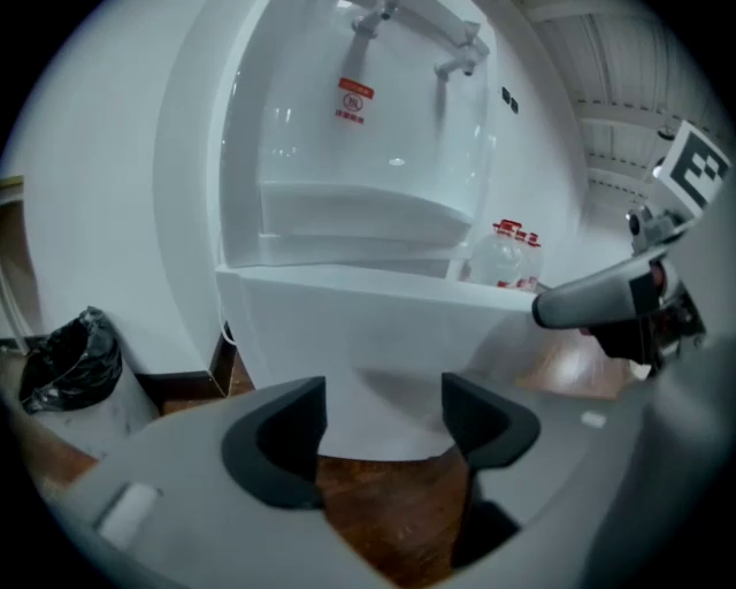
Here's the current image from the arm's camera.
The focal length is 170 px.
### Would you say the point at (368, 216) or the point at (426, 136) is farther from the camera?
The point at (426, 136).

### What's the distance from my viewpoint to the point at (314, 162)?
12 cm.

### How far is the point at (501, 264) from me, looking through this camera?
67 cm.

